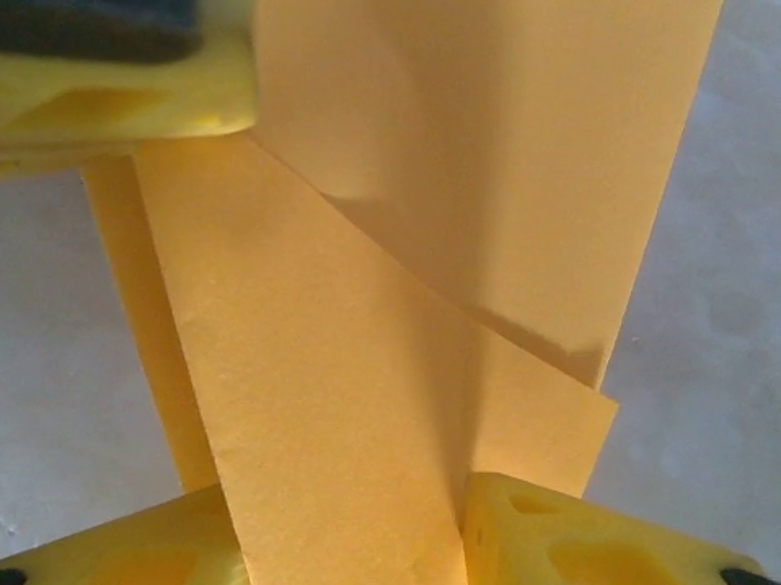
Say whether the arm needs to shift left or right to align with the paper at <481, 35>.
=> Right, no doubt.
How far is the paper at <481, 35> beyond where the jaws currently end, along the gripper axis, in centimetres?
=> About 5.2 centimetres.
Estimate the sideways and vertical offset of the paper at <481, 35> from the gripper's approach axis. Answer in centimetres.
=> It's 1.9 centimetres right and 5.9 centimetres up in the gripper's frame.
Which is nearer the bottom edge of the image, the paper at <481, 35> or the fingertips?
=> The fingertips are nearer the bottom of the image than the paper at <481, 35>.
